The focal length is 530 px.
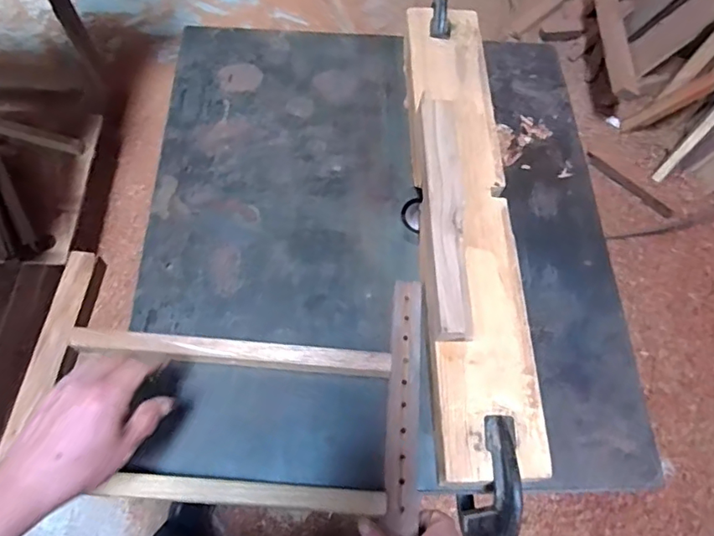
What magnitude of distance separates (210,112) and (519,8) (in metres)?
1.707

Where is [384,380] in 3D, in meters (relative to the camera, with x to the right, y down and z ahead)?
(0.029, 0.119, 0.556)

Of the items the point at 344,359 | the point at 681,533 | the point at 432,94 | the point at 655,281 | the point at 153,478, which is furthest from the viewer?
the point at 655,281

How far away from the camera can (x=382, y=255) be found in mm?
640

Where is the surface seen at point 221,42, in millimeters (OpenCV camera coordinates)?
(-202, -337, 786)

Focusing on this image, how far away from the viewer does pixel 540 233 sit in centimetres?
67.0

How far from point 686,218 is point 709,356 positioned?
447mm

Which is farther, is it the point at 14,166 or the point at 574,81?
the point at 574,81

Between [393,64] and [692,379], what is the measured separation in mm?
1245

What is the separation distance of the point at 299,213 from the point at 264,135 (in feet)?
0.430

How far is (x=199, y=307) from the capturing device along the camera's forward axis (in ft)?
1.965

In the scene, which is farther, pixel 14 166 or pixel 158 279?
pixel 14 166

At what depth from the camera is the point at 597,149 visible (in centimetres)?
181.4

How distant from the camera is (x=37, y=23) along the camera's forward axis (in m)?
1.882

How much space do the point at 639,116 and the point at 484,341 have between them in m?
1.582

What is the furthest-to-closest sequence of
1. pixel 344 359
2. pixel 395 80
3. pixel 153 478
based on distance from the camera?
pixel 395 80, pixel 344 359, pixel 153 478

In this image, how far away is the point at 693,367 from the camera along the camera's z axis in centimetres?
146.2

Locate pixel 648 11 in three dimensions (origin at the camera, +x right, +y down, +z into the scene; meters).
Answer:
(1.050, -0.926, 1.902)

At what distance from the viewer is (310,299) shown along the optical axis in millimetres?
609

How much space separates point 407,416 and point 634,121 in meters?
1.657

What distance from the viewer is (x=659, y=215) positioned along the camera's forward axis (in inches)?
65.96

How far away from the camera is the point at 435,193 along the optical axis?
593 mm

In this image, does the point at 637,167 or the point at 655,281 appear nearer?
the point at 655,281
